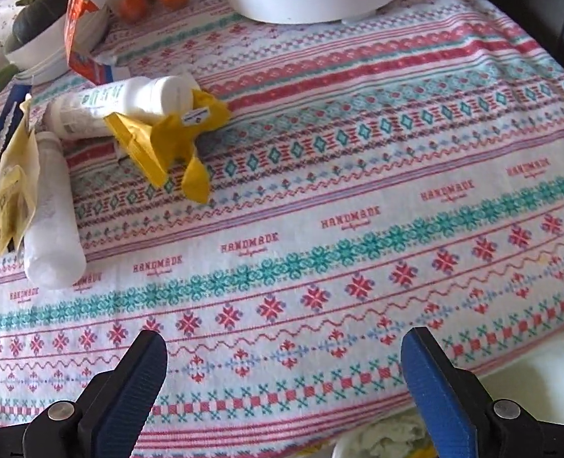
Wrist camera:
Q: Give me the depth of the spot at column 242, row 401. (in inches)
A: 7.8
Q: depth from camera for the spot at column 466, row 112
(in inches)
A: 9.8
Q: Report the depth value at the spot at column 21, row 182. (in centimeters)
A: 22.8
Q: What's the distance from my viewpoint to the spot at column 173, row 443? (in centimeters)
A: 19.1
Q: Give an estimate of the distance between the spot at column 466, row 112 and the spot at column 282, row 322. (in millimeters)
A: 212
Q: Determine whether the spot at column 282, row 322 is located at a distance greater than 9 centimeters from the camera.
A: yes
